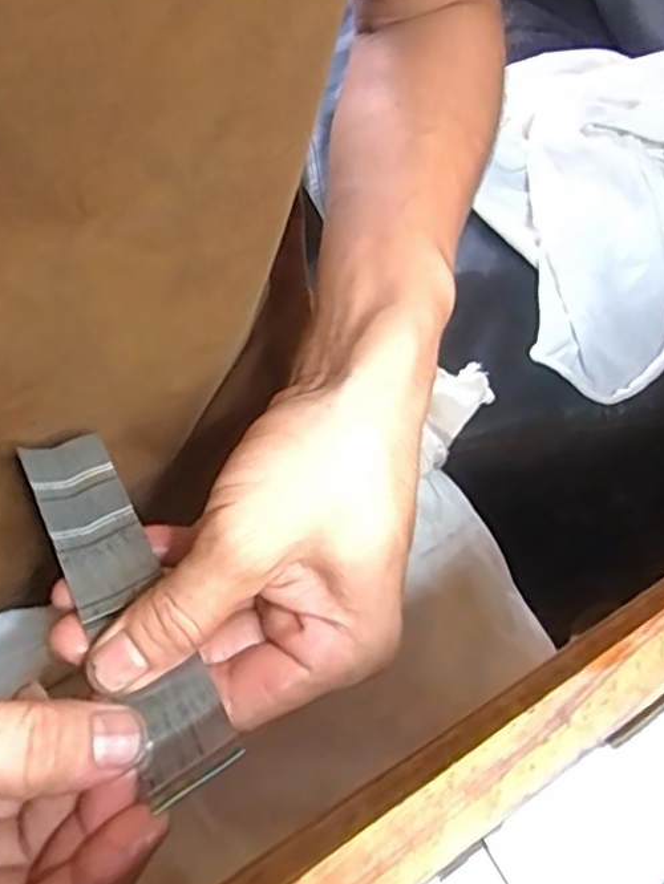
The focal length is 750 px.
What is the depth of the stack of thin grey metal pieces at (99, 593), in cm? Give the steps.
Edges: (67, 438), (195, 789)
Physical size ≈ 12.6 cm
Size in pixels = sqrt((195 - 67)^2 + (789 - 438)^2) = 374 px
Depth = focal length * physical size / size in pixels = 750 * 12.6 / 374 = 25.3 cm
